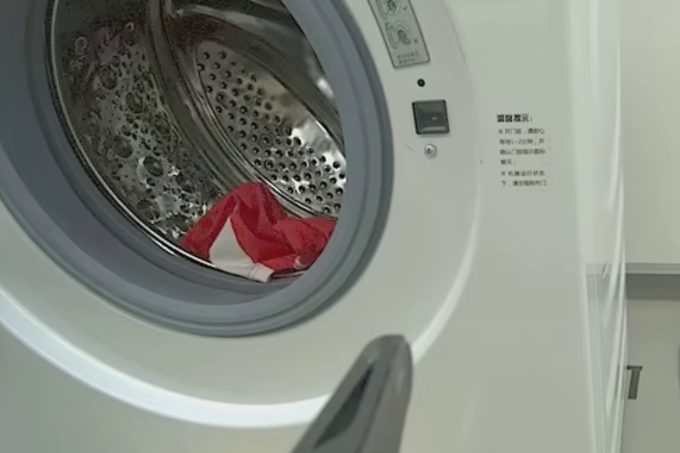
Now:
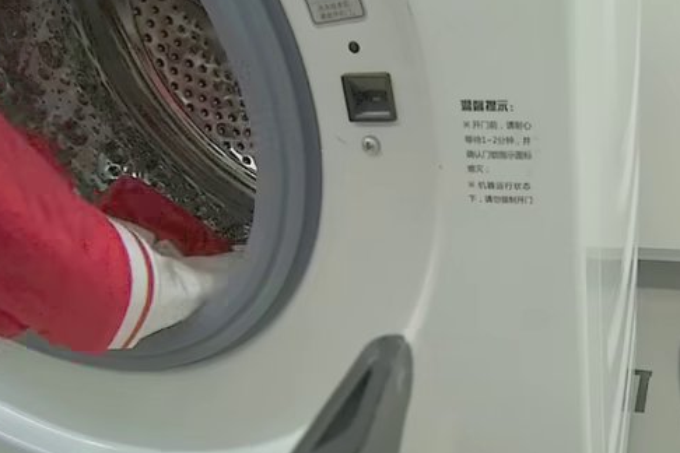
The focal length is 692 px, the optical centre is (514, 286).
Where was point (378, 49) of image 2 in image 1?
[438, 83]
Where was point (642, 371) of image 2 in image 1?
[634, 365]
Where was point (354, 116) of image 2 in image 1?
[419, 130]
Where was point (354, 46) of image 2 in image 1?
[421, 82]
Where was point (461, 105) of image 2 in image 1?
[496, 118]
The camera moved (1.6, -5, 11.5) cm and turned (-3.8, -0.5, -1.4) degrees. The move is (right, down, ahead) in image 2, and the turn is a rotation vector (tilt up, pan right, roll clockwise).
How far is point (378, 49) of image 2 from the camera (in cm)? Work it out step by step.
In image 1: (438, 83)
Lens distortion: small
With the camera's turn undone = (438, 83) rotated by (3.8, 0.5, 1.4) degrees = (448, 31)
Parallax in x = 448 - 378 = 70 px
Pixels from centre = 448 - 514 = -66 px
Depth = (focal length × move right - pixels from centre × move ahead) / parallax = (692 × 1.6 - (-66) × 11.5) / 70 = (1107.2 - (-759)) / 70 = 1866.2 / 70 = 26.7 cm
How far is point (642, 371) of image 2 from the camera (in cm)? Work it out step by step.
In image 1: (634, 365)
Lens distortion: small
With the camera's turn undone = (634, 365) rotated by (3.8, 0.5, 1.4) degrees = (638, 322)
Parallax in y = 322 - 371 = -49 px
Pixels from centre = 322 - 286 = 36 px
Depth = (focal length × move down - pixels from centre × move ahead) / parallax = (692 × (-5) - 36 × 11.5) / (-49) = (-3460 - 414) / (-49) = -3874 / (-49) = 79.1 cm
